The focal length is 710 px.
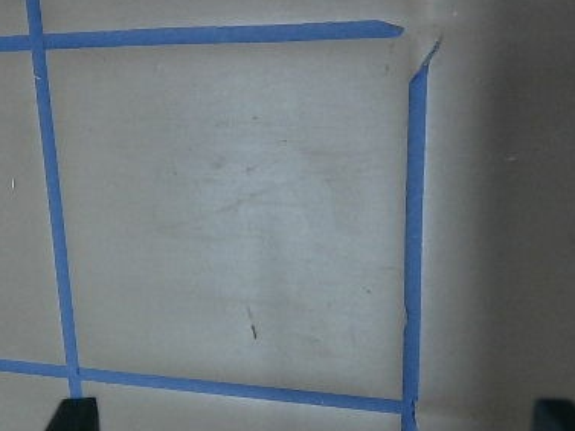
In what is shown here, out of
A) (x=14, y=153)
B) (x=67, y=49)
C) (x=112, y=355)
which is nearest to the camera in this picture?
(x=67, y=49)

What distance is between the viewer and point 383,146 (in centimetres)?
41.8

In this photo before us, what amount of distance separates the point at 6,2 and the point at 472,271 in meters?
0.333

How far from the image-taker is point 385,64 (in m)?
0.404

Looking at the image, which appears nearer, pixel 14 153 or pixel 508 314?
pixel 508 314

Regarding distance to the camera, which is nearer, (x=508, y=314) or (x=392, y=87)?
(x=392, y=87)

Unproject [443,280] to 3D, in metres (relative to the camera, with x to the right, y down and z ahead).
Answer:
(0.093, 0.039, 0.435)

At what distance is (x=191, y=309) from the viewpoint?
478mm

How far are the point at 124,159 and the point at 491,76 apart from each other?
229mm

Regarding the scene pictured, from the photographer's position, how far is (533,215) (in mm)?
412

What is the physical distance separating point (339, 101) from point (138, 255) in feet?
0.559

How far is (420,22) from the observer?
393mm

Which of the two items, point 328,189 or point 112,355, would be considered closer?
point 328,189

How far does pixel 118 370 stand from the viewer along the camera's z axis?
1.656ft

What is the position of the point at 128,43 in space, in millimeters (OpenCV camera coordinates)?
(-97, -106, 430)

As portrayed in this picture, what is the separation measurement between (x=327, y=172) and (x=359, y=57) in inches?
2.80

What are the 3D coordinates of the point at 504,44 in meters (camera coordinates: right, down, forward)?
(0.117, -0.092, 0.388)

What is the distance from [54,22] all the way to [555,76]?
11.72 inches

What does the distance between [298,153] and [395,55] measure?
8.1 cm

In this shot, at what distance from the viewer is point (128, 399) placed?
0.510 m

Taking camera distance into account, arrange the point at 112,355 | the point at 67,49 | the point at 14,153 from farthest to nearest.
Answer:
the point at 112,355
the point at 14,153
the point at 67,49

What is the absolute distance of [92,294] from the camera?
49.1 cm

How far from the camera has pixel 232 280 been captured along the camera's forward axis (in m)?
0.465
